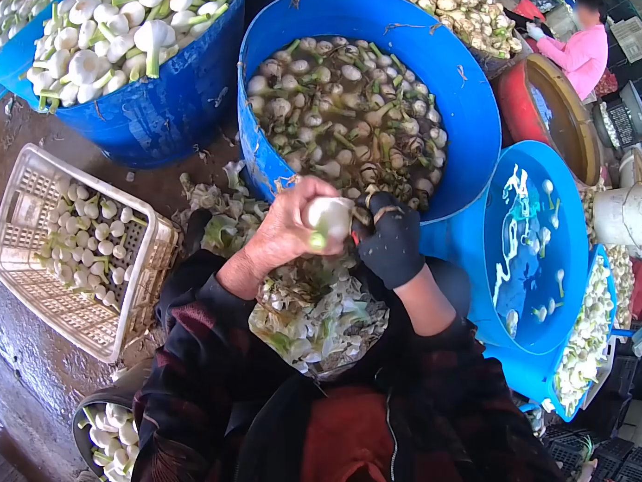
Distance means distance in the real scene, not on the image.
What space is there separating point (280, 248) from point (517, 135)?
2.889ft

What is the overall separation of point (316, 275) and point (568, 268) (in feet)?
2.847

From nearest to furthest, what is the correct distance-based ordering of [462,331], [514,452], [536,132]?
1. [514,452]
2. [462,331]
3. [536,132]

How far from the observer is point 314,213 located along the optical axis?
313 millimetres

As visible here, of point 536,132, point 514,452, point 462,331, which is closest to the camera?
point 514,452

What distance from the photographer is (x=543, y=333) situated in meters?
0.642

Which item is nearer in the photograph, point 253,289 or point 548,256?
point 253,289

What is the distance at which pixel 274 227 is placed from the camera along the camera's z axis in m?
0.305

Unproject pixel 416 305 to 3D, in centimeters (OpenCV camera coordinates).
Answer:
(11.2, 7.7, 32.0)

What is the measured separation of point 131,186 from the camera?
0.744m

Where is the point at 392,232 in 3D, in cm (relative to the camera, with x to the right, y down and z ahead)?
(7.4, -0.9, 28.9)

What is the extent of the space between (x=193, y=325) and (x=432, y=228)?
58.7cm

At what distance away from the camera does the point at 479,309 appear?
551 millimetres

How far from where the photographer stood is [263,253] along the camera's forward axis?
1.010ft

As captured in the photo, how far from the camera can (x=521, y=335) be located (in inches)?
24.22

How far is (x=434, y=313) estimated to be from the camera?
1.031 ft

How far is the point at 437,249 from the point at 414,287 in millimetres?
374

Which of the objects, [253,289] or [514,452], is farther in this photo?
[253,289]

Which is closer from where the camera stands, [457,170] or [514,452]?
[514,452]

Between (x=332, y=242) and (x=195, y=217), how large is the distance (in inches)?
22.92

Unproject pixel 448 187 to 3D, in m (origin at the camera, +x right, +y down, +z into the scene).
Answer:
(0.328, -0.137, 0.676)

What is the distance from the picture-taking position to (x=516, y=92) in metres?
0.686

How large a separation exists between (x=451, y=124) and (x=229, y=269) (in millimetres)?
725
